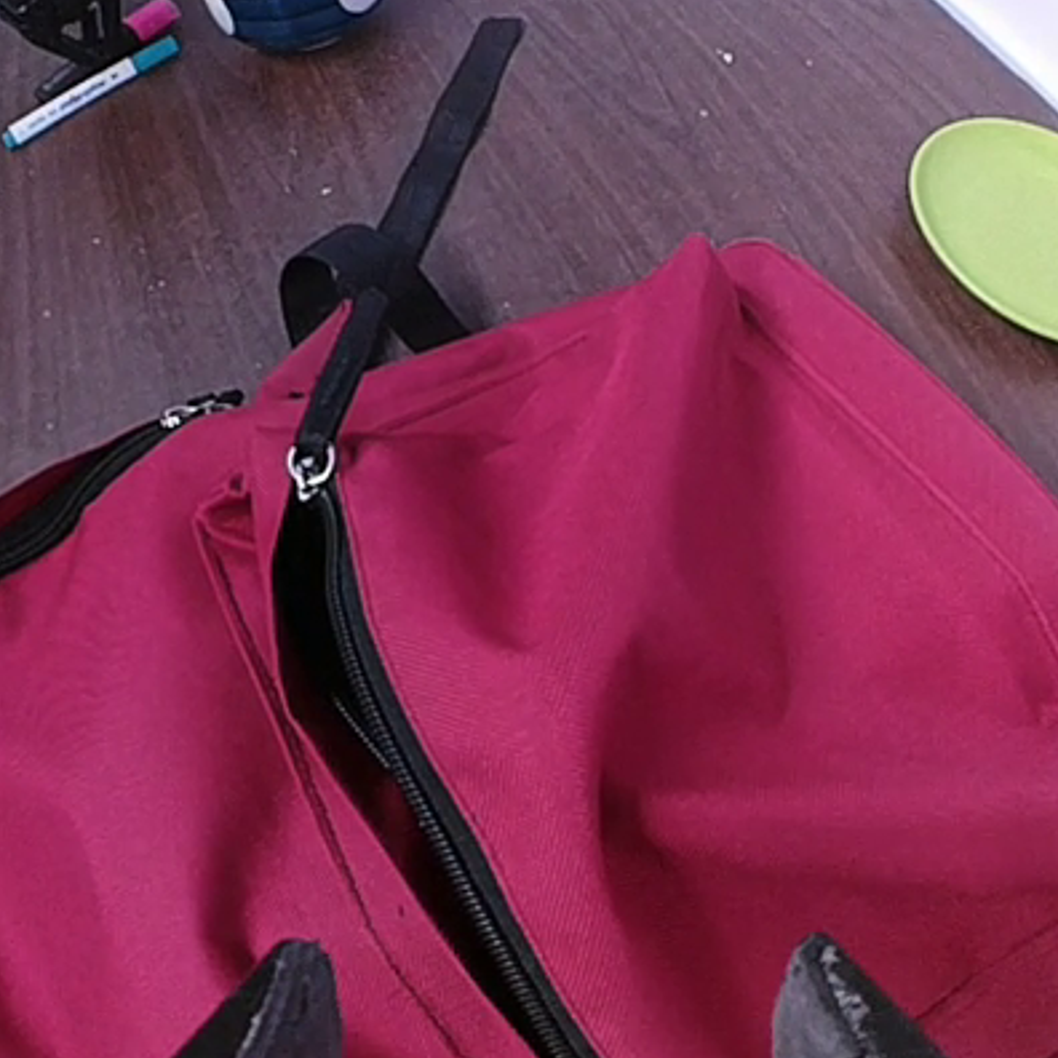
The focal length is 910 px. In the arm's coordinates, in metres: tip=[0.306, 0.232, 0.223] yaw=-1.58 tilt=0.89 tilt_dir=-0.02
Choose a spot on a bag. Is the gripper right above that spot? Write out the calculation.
Bag: pixel (591, 653)
Spot straight below the gripper: (551, 964)
Gap right in the image ≈ 0.008 m
Gap up in the image ≈ 0.056 m
Image right, in the arm's axes = (cos(yaw), sin(yaw)) = (cos(-1.58), sin(-1.58)) = (-0.009, -1.000)
Image up, in the arm's axes = (-sin(yaw), cos(yaw)) = (1.000, -0.009)
Move = gap right × image right + gap up × image up = 0.008 × (-0.009, -1.000) + 0.056 × (1.000, -0.009) = (0.056, -0.009) m
Target = tip + move = (0.306, 0.232) + (0.056, -0.009) = (0.362, 0.223) m
Length of the move = √(0.056² + (-0.009)²) = 0.057 m
Lined up (within 0.02 m)? 0.057 ≥ 0.02, so no
